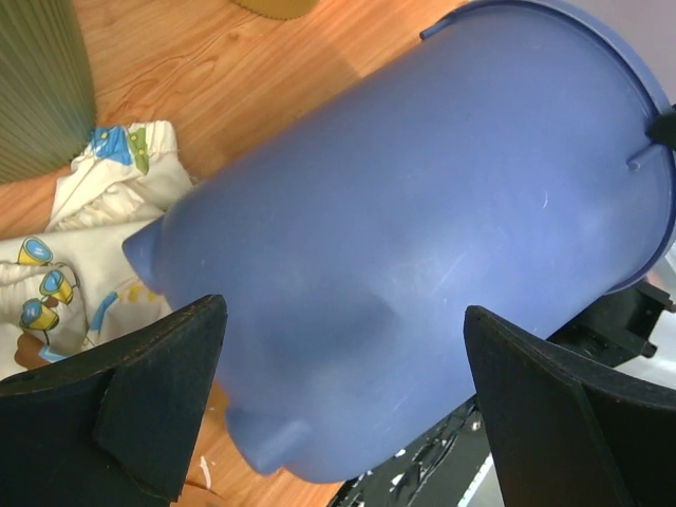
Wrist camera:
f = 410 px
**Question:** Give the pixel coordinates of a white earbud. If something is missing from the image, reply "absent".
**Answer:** absent

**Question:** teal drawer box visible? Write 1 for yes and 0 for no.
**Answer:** 0

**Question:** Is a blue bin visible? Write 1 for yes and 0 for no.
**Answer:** 1

